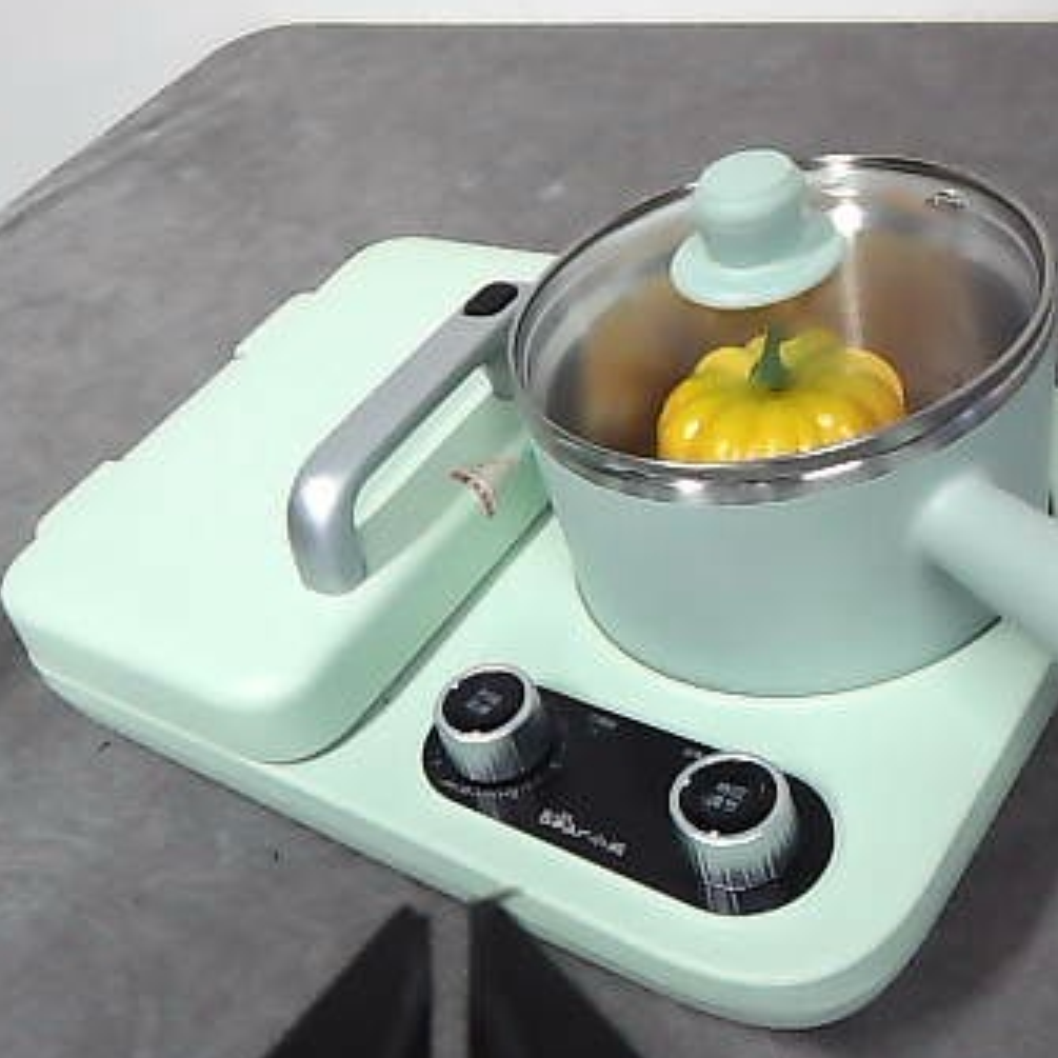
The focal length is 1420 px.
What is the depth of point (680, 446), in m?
0.456
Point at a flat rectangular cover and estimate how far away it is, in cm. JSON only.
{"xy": [200, 557], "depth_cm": 50.9}
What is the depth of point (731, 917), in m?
0.378
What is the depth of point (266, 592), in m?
0.484
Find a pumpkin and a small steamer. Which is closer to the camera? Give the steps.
Pumpkin: pixel (781, 405), depth ≈ 44.6 cm
Small steamer: pixel (797, 570), depth ≈ 38.9 cm
Depths: 38.9 < 44.6
Closer to the camera: small steamer
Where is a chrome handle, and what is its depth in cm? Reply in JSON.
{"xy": [371, 462], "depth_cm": 45.9}
